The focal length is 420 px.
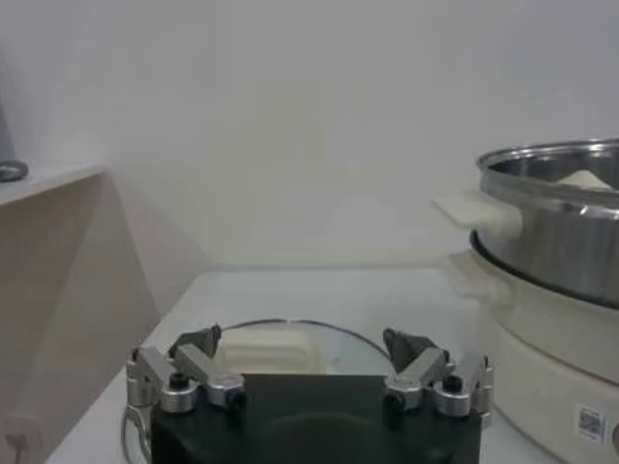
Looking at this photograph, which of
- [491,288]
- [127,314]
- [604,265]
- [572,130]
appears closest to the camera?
[604,265]

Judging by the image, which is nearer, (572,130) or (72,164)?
(572,130)

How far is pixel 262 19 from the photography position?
638mm

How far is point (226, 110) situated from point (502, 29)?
42.7 cm

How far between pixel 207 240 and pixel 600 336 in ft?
1.95

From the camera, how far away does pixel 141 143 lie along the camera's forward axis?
705mm

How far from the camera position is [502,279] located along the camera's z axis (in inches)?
12.84

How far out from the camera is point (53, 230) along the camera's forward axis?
0.77 m

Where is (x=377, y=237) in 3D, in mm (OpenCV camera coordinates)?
(112, 10, 701)

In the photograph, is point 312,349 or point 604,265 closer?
point 604,265

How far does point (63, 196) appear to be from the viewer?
744mm

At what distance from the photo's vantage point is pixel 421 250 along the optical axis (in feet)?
2.28

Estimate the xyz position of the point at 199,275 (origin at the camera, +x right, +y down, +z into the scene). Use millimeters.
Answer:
(-193, 76, 718)

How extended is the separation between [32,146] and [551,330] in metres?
0.83

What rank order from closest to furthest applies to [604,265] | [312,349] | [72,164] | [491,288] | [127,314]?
[604,265], [491,288], [312,349], [72,164], [127,314]

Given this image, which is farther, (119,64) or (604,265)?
(119,64)

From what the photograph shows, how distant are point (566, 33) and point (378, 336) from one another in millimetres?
500

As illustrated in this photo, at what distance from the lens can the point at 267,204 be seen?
0.71 meters

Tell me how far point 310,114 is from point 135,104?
29.9 cm

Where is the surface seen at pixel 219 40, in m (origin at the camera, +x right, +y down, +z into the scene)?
(-0.142, -0.301, 0.652)

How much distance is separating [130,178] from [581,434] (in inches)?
27.74

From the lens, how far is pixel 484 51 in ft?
2.04

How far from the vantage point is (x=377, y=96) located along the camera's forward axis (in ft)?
2.13
